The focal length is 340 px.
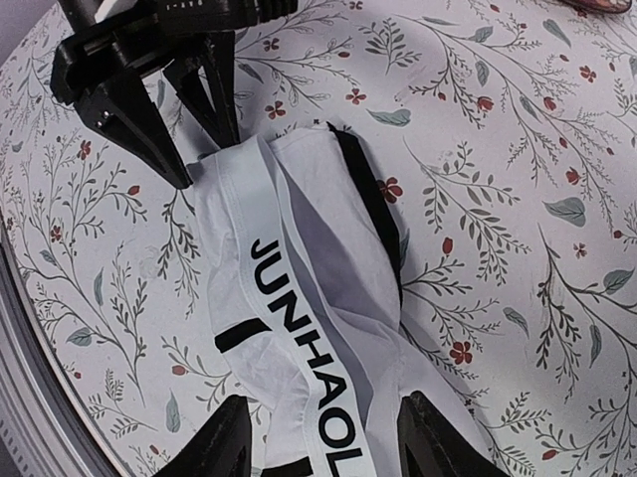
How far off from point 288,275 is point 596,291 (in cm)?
19.2

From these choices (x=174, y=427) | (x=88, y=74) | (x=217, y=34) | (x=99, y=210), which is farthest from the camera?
(x=99, y=210)

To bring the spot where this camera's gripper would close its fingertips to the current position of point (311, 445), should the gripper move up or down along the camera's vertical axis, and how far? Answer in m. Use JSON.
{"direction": "down", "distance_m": 0.048}

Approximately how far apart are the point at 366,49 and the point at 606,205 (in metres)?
0.201

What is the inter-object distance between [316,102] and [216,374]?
0.186 m

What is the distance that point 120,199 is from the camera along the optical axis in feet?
0.736

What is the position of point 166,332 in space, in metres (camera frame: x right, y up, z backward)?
(-0.101, -0.063, -0.201)

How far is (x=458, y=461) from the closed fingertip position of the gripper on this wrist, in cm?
4.7

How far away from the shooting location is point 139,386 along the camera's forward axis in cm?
19.7

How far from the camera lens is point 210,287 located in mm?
189

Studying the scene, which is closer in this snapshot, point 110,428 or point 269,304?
point 269,304

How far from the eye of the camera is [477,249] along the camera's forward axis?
0.598 ft

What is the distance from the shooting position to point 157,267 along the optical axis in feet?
0.689

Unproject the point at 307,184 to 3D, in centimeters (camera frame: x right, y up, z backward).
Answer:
(-0.8, 3.1, -20.4)

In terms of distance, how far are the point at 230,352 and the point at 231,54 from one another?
0.168 m

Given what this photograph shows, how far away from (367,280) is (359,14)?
0.200 metres

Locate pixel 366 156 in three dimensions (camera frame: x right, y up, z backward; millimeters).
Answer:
(28, 48, -202)

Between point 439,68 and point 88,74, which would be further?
point 439,68

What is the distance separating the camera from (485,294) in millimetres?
177

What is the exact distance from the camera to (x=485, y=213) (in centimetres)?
18.5

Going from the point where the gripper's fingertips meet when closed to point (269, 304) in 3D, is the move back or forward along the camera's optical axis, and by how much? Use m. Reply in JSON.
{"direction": "forward", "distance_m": 0.068}

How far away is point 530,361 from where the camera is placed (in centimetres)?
16.6

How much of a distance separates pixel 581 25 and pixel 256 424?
40.5 centimetres

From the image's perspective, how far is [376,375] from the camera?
15.6cm

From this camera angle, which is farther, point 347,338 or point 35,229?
point 35,229

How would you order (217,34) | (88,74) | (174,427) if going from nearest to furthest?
1. (88,74)
2. (217,34)
3. (174,427)

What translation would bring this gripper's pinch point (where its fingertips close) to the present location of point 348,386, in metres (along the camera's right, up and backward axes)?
(0.012, -0.017, -0.052)
